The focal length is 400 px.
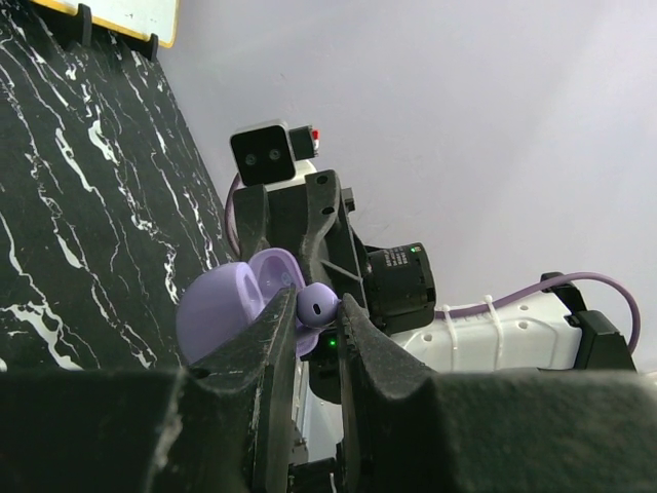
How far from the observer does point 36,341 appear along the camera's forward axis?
232 mm

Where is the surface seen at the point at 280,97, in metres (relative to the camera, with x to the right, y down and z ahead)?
(-0.061, -0.232, 0.612)

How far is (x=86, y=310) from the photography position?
279 mm

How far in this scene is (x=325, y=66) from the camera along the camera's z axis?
1.952ft

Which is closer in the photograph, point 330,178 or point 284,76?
point 330,178

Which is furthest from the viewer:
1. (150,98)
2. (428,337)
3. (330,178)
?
(150,98)

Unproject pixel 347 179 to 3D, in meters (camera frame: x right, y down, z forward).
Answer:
(0.042, -0.112, 0.649)

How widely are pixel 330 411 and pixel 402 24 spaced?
70.7cm

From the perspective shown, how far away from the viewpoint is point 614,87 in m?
0.580

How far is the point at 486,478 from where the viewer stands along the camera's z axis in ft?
0.096

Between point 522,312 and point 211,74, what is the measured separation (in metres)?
0.531

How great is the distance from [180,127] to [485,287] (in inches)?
21.78

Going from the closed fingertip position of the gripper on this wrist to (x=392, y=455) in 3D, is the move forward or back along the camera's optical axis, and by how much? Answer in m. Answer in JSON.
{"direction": "back", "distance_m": 0.103}

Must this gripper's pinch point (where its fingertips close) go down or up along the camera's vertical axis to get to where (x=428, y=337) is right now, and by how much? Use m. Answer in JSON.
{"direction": "down", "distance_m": 0.059}

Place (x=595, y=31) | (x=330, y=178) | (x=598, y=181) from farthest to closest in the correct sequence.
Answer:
(x=598, y=181), (x=595, y=31), (x=330, y=178)

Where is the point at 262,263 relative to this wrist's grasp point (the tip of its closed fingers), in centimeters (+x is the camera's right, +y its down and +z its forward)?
(-2.2, -1.3, 1.1)

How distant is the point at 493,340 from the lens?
0.355 meters

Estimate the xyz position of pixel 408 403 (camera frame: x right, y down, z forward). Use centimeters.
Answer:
(0.8, 1.5, 3.9)

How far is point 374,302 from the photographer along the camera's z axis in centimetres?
32.4

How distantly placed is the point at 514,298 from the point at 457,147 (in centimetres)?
31.8

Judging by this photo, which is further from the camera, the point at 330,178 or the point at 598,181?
the point at 598,181

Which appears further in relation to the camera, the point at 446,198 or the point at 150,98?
the point at 446,198

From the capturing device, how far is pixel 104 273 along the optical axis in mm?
309

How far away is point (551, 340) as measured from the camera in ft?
1.147

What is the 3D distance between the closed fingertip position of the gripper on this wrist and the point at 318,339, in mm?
207

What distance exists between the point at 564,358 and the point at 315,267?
0.293 metres

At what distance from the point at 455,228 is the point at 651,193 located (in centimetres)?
30.7
